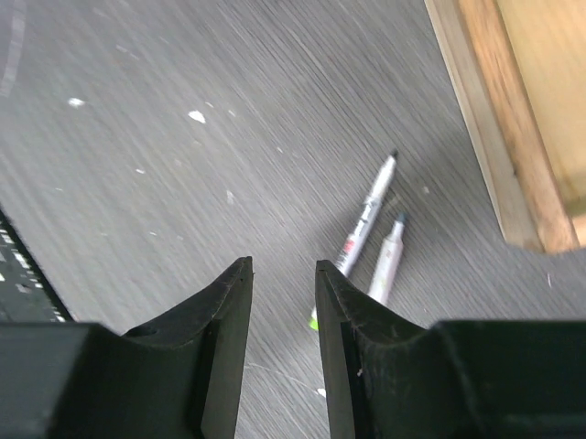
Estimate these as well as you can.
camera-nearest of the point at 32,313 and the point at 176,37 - the point at 176,37
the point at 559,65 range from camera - 21 cm
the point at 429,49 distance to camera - 23 cm
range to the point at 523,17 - 21 cm
